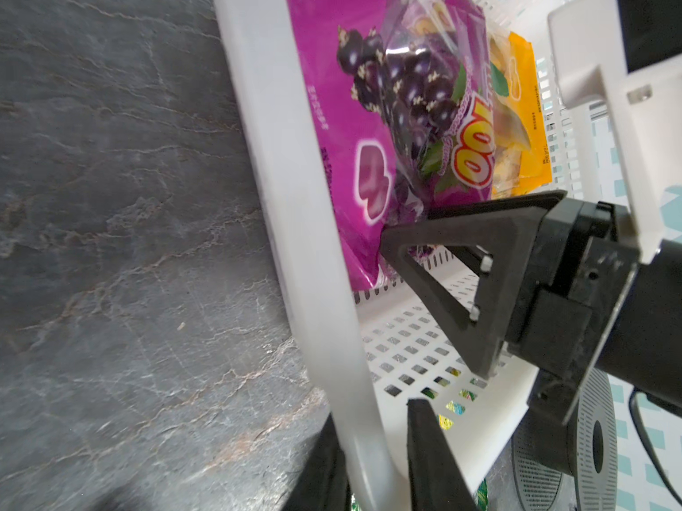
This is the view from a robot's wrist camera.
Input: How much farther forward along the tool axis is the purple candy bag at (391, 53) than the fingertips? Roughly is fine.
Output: Roughly 11 centimeters
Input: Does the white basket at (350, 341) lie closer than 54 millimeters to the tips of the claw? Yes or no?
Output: Yes
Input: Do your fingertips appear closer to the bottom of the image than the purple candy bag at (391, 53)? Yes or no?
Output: Yes
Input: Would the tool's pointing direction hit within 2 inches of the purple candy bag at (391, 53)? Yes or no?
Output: No
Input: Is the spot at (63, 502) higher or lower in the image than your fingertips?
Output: Lower
